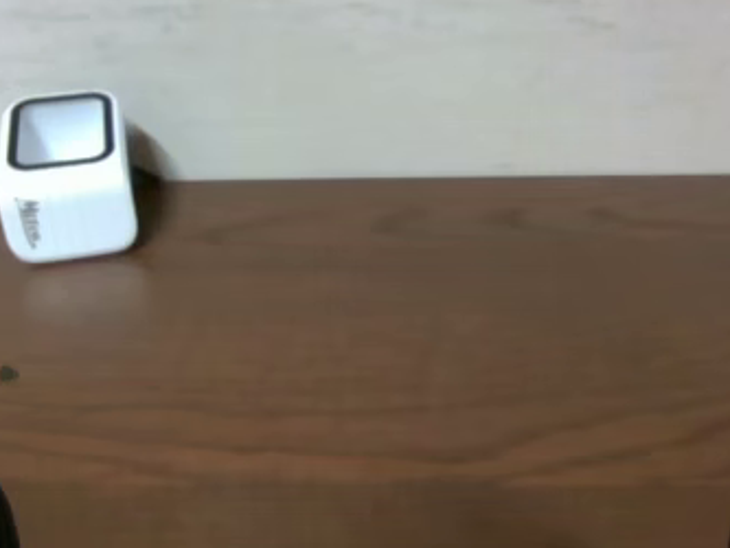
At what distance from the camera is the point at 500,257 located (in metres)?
0.49

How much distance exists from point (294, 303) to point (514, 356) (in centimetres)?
14.1

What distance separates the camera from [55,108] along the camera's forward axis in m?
0.53

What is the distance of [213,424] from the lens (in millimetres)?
354

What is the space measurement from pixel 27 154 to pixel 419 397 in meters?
0.33

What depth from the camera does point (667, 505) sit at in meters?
0.30

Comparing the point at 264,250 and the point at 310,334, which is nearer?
the point at 310,334

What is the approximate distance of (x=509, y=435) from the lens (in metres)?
0.34

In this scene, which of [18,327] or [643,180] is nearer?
[18,327]

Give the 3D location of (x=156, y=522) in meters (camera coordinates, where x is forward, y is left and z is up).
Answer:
(0.302, 0.089, -0.107)

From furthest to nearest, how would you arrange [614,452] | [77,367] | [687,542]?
[77,367] > [614,452] > [687,542]

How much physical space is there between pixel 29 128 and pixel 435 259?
0.31m

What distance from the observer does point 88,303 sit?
0.46 meters

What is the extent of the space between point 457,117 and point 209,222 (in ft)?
0.72

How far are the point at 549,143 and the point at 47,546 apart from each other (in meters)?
0.48

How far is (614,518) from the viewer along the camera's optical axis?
0.973ft

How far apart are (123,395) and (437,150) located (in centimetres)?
34.3

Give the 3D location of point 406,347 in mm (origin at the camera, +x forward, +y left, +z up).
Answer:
(406, -24, -42)

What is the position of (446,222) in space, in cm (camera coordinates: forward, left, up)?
(54.1, -6.2, 3.9)

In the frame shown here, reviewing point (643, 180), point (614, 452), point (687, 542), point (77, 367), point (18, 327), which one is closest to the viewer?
point (687, 542)

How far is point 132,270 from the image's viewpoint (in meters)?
0.49

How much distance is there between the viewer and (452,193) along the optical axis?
58.4 centimetres
